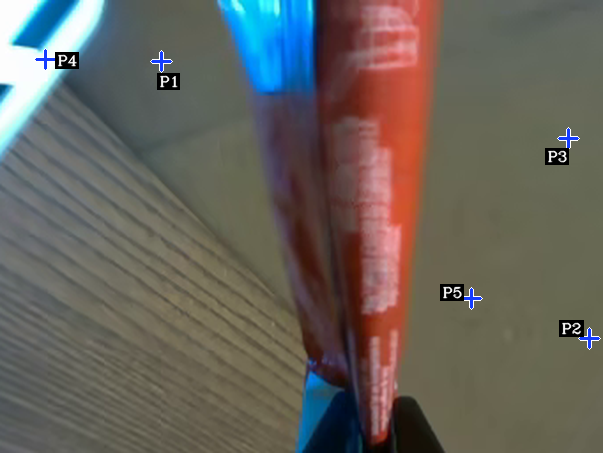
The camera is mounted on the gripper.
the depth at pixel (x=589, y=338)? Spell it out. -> thirty-one centimetres
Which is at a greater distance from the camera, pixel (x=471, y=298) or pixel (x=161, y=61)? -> pixel (x=471, y=298)
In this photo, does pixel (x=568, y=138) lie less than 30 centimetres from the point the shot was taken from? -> yes
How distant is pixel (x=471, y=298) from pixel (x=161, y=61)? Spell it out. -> twenty centimetres
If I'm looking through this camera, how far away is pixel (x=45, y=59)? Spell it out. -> fourteen centimetres
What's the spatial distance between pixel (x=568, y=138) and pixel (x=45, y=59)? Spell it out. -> eighteen centimetres
